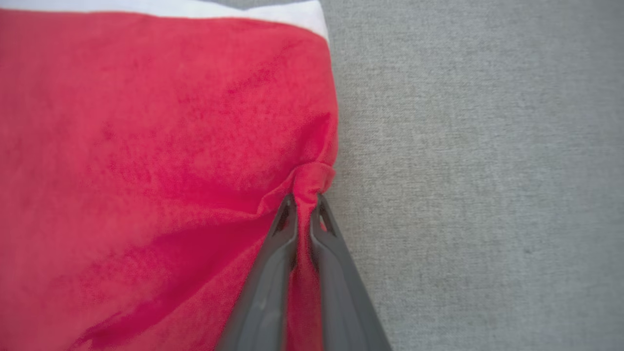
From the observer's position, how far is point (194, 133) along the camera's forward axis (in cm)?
10.7

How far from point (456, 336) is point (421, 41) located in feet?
0.48

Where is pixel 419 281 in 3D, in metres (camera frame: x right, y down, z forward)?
(0.048, 0.047, 0.105)

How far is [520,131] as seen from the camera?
118 mm

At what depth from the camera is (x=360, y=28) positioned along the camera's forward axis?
13.4 cm

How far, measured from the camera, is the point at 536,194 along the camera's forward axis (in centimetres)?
11.1

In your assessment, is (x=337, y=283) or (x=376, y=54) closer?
(x=337, y=283)

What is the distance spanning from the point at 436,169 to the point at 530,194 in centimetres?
4.6

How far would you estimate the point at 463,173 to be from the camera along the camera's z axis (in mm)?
114

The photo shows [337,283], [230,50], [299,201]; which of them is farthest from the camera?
[230,50]

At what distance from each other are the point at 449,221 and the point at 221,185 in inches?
4.06

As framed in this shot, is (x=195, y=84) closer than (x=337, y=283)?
No

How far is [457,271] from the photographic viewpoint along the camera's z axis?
4.16 inches

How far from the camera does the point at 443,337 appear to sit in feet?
0.33

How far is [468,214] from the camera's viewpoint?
11.0 centimetres

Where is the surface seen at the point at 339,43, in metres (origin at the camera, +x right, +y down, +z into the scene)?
(0.015, -0.072, 0.132)

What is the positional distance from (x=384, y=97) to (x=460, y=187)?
5.7 centimetres

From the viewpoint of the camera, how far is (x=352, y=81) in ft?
0.41

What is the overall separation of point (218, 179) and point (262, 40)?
70 mm

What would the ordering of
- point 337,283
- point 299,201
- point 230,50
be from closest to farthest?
point 337,283, point 299,201, point 230,50

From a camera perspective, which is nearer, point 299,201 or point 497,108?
point 299,201

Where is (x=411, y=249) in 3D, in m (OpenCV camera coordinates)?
(0.045, 0.034, 0.108)

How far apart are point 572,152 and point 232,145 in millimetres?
166
